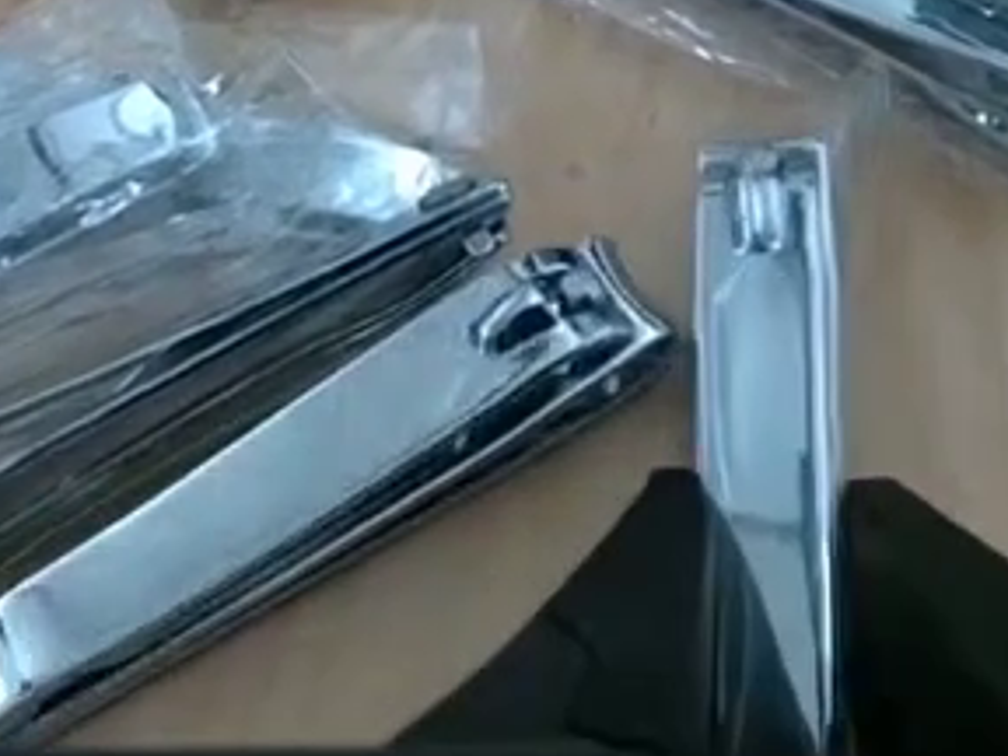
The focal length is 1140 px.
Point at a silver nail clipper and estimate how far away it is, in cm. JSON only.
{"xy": [519, 358], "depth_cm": 9.8}
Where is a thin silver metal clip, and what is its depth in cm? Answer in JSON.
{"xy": [768, 264], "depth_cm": 9.9}
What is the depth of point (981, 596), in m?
0.078
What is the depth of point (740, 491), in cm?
9.2
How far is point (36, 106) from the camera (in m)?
0.109
